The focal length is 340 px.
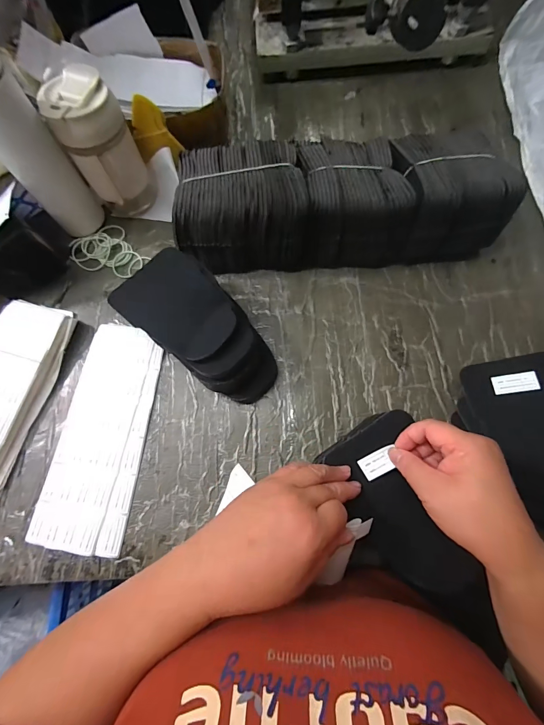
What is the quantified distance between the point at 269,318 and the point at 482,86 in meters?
0.50

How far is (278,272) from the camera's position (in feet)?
1.56

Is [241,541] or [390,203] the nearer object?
[241,541]

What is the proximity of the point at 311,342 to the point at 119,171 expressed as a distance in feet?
1.08

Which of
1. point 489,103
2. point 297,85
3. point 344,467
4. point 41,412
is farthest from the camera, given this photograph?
point 297,85

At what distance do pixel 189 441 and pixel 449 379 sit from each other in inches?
12.75

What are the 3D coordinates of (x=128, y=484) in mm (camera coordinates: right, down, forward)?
(-166, 141, 391)

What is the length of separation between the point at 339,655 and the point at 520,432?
0.29 meters

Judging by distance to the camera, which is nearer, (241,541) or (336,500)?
(241,541)

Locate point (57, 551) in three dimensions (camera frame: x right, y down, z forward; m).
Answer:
(-0.235, 0.207, 0.371)

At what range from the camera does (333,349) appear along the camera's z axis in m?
0.43

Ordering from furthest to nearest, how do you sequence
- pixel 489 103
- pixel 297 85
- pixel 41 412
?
pixel 297 85, pixel 489 103, pixel 41 412

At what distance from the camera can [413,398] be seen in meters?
0.41

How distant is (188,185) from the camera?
394mm

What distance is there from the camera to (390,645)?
0.22m

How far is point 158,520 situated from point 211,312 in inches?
9.51

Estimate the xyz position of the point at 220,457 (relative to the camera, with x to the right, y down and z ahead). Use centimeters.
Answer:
(-6.1, 11.1, 39.9)

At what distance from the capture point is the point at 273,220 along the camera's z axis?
38.4 centimetres

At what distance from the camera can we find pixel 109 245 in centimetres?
48.6

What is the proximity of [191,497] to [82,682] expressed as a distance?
0.559ft

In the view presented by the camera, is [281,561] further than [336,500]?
No

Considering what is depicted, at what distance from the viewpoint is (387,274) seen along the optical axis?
46.0 centimetres

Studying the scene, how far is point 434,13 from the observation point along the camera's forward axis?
1.227 feet
